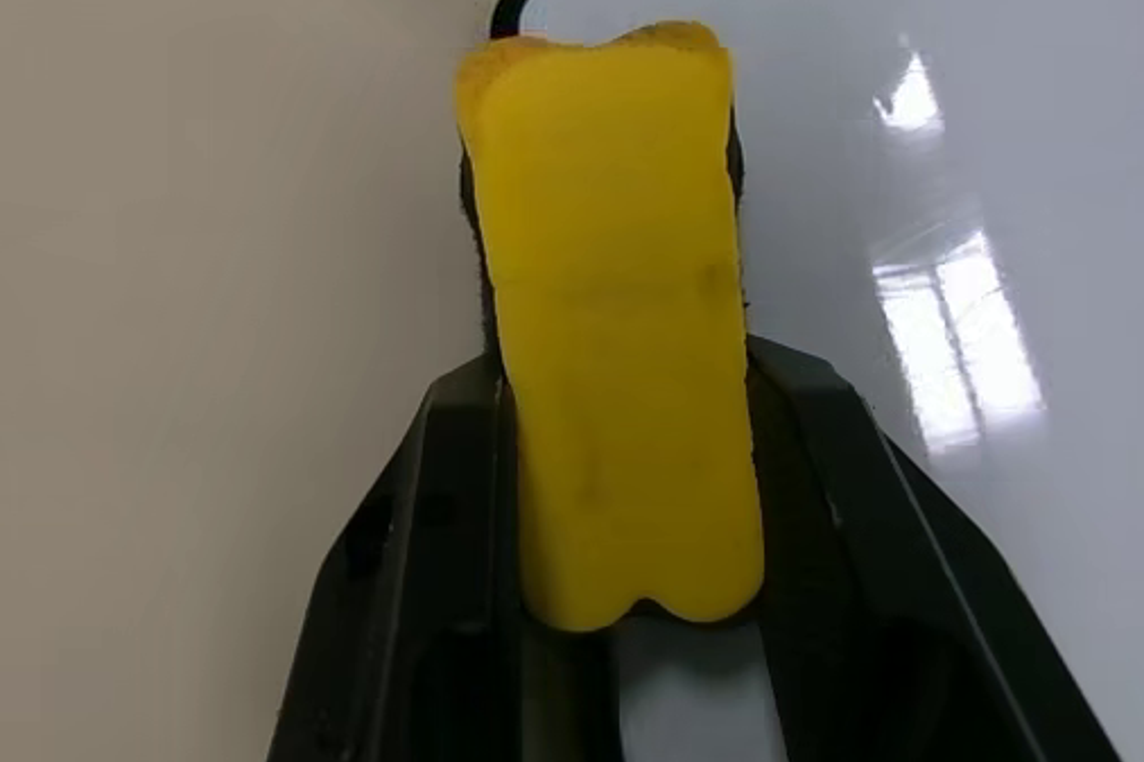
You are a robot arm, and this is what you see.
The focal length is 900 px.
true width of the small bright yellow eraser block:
1 in
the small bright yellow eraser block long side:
2 in
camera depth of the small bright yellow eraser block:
4 in
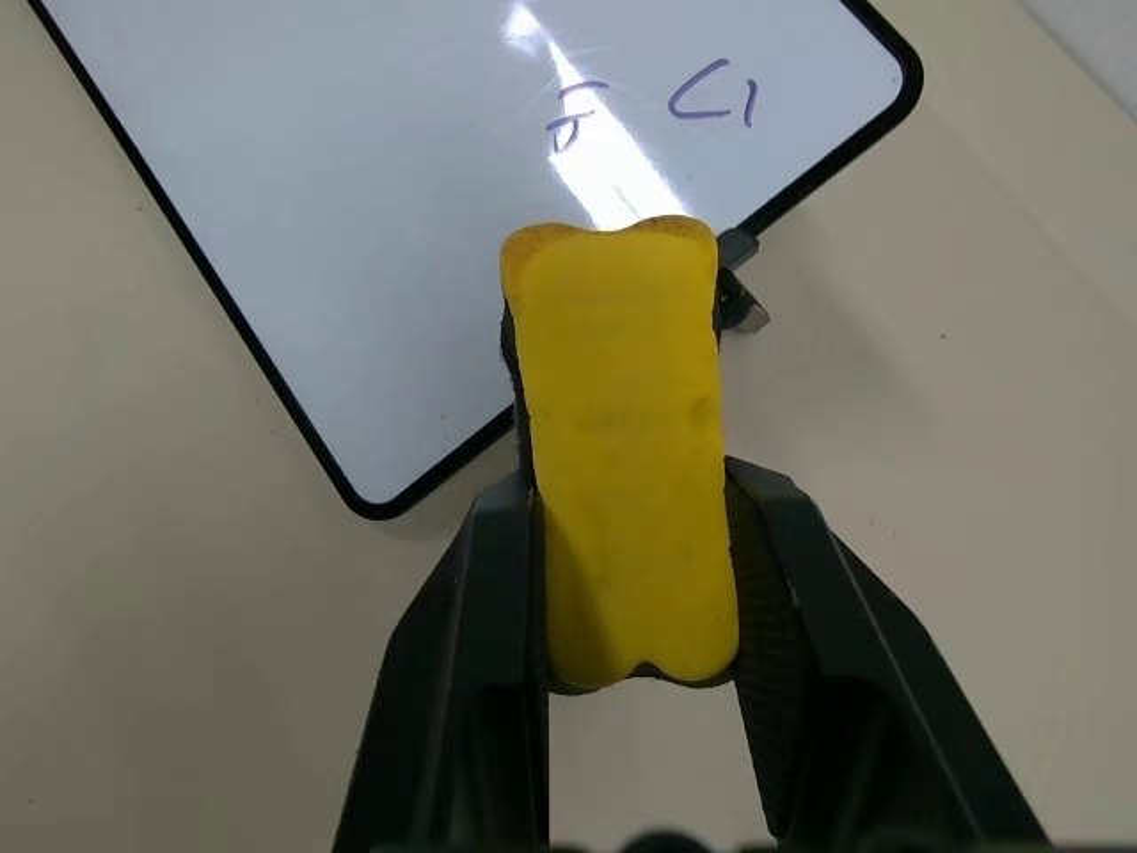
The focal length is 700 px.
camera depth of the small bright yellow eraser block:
3 in
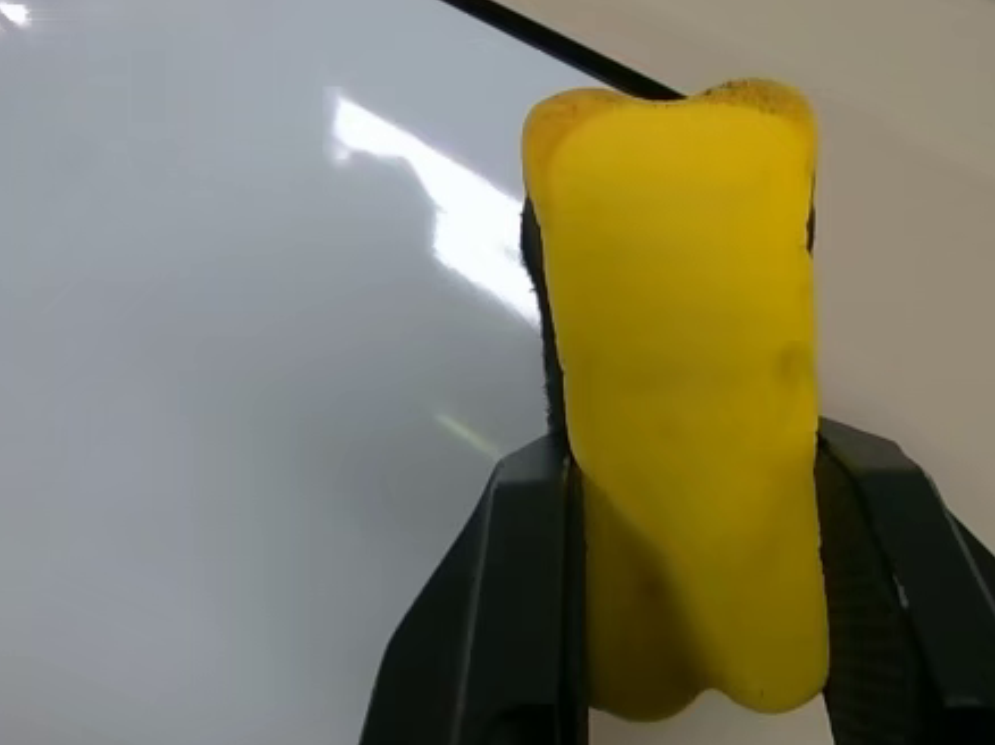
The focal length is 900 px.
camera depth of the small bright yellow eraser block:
3 in
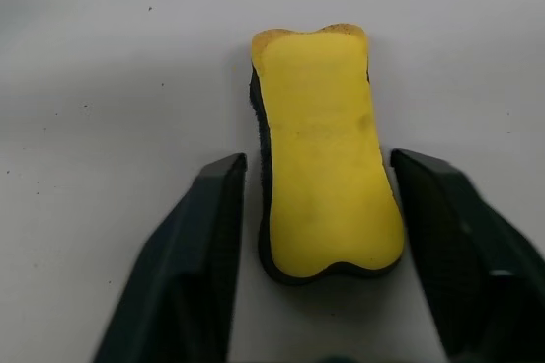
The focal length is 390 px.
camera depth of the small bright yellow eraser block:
3 in
